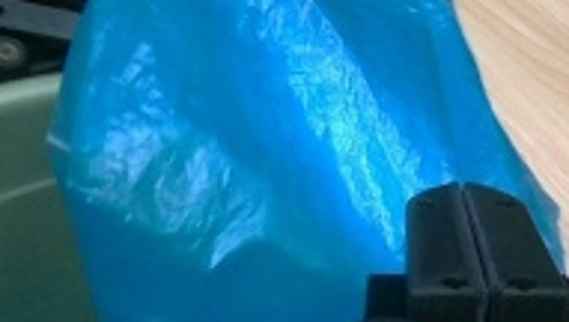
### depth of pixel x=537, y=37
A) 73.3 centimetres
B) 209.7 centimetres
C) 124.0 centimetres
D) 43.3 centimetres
D

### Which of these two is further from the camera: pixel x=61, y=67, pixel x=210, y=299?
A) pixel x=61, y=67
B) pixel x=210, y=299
A

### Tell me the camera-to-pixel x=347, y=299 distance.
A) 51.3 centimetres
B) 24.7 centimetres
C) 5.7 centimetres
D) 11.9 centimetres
D

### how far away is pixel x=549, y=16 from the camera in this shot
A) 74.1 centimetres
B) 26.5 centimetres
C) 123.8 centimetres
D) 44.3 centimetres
D

